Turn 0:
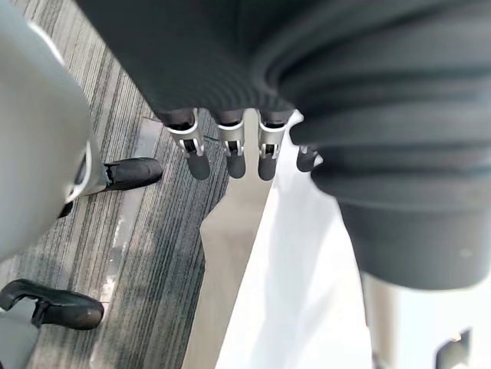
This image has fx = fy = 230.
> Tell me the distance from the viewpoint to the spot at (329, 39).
Around 1.8 inches
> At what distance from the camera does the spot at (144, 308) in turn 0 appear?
Around 23.4 inches
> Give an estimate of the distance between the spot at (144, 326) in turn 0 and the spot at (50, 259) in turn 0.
Around 10.9 inches
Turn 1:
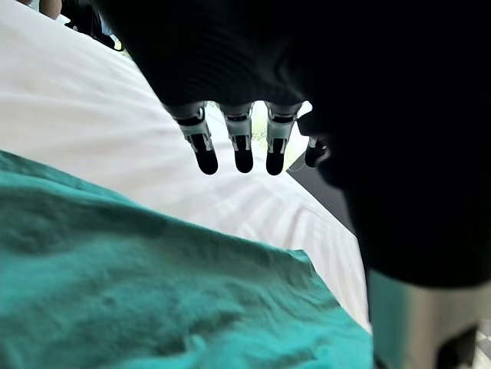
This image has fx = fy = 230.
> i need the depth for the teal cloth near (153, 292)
Around 3.5 inches
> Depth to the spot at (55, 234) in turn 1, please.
Around 3.2 inches
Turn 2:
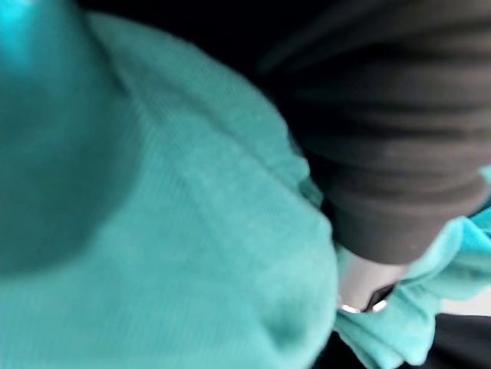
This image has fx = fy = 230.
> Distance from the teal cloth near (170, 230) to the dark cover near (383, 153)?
Around 3.1 inches
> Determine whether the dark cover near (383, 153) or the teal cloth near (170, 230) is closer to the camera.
The teal cloth
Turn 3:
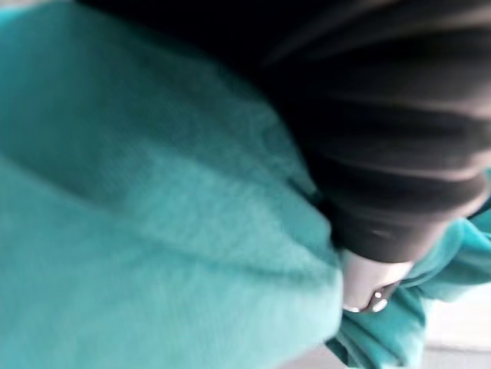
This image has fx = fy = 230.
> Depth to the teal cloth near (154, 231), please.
Around 2.3 inches
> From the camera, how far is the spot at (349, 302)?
Around 4.3 inches
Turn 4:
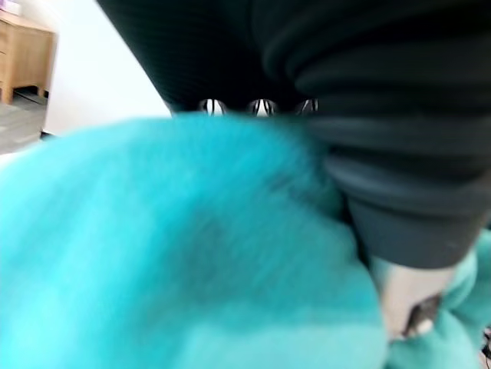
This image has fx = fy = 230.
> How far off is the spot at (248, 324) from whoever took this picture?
Around 3.0 inches
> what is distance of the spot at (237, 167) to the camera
Around 2.5 inches
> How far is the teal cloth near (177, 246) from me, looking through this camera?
Around 2.4 inches
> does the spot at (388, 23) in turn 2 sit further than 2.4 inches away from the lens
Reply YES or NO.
NO
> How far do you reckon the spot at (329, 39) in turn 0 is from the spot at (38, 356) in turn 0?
Around 33.5 inches
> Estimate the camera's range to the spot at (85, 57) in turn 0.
Around 22.0 inches
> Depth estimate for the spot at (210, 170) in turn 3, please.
Around 2.7 inches
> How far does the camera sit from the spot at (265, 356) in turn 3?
Around 3.3 inches
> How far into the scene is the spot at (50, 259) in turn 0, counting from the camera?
Around 21.6 inches
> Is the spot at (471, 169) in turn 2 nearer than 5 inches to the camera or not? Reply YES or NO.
YES
